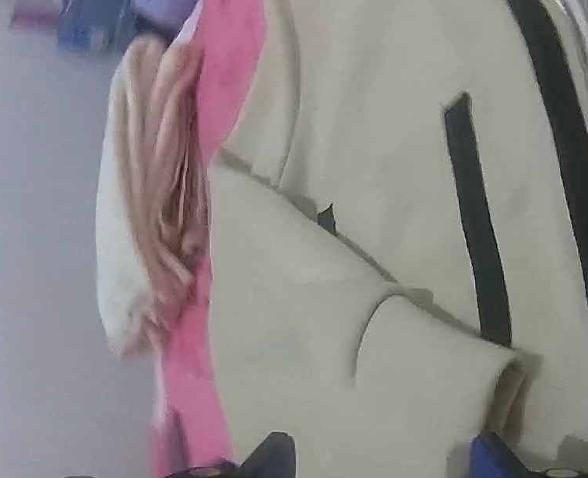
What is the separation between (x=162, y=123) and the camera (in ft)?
2.13

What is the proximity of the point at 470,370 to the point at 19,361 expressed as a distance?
4.583 feet

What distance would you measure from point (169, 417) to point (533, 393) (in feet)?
1.86

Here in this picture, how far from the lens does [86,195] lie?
1576 millimetres

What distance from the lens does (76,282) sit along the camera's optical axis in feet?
4.84

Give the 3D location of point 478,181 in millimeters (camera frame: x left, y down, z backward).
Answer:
(-75, -25, -231)

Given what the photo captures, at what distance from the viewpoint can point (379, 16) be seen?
31.7 cm

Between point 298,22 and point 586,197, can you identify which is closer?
point 586,197

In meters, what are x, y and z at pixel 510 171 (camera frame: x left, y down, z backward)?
(-0.083, -0.028, -0.215)

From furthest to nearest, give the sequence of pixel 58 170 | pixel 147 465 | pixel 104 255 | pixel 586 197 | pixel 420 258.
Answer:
1. pixel 58 170
2. pixel 147 465
3. pixel 104 255
4. pixel 420 258
5. pixel 586 197

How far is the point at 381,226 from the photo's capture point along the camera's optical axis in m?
0.29

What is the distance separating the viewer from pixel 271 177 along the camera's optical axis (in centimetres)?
39.7

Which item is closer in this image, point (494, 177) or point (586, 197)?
point (586, 197)

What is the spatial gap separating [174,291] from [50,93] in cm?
130.3

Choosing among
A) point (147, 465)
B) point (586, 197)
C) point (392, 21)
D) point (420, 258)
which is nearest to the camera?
point (586, 197)

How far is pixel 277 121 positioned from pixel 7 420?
1.22 meters

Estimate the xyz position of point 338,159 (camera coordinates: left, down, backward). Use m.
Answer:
(-0.025, -0.046, -0.334)

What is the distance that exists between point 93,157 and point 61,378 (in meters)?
0.63

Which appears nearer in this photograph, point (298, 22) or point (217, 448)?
point (298, 22)

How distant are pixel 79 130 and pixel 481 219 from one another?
160.5 cm

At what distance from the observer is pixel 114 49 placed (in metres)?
1.68

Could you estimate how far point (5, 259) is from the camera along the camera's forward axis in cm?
140.9

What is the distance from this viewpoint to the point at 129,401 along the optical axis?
1411 millimetres
